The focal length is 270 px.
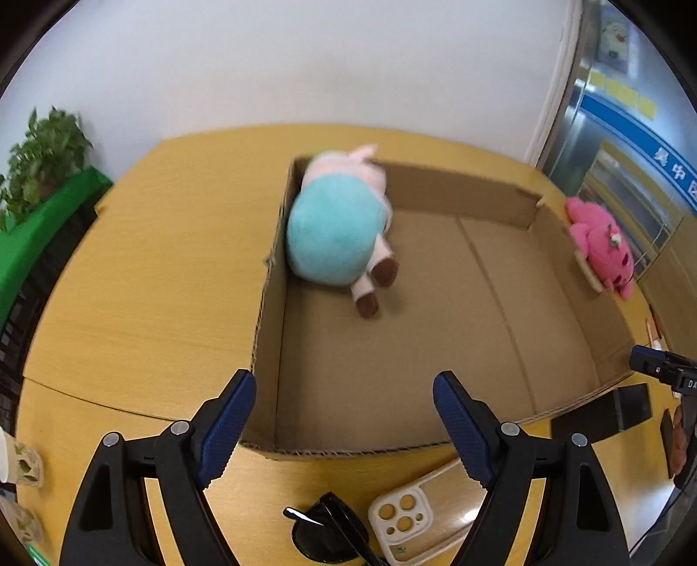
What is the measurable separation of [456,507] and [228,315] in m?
0.287

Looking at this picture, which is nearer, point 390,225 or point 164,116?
point 390,225

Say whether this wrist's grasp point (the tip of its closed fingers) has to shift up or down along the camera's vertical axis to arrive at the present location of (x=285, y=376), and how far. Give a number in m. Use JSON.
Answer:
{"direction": "down", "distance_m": 0.032}

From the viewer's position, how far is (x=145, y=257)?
0.972 ft

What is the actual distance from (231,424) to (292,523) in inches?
5.83

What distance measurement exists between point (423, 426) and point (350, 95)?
818 mm

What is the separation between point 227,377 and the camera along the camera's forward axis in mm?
221

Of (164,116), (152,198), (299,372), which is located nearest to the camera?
(299,372)

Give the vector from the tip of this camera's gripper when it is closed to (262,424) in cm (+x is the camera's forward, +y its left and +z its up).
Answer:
(3.0, 5.5, -4.9)

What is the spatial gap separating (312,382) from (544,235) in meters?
0.460

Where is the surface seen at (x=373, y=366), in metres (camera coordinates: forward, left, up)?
(0.236, -0.026, -0.060)

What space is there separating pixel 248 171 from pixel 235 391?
18.79 inches

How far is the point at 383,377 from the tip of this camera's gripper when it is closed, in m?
0.111

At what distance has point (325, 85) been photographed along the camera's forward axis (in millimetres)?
581

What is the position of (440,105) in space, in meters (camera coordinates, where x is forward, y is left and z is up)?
(0.641, -0.303, 0.614)

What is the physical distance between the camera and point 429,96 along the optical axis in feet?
2.028

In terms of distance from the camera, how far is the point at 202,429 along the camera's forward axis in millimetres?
68

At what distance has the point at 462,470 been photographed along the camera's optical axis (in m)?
0.185

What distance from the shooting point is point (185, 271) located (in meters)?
0.289

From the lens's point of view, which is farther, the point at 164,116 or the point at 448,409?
the point at 164,116

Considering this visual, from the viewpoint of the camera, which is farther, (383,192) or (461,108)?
(461,108)

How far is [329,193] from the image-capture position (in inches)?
8.86

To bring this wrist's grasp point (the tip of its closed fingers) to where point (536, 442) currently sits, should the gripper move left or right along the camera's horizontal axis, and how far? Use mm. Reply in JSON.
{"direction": "right", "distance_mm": 60}

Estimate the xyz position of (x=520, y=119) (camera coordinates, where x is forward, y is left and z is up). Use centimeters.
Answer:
(64.4, -63.7, 65.3)

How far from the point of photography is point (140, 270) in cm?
28.3

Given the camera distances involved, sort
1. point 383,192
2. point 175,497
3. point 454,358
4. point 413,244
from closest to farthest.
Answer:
point 175,497 < point 454,358 < point 383,192 < point 413,244

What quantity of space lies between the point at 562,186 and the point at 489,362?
100.7cm
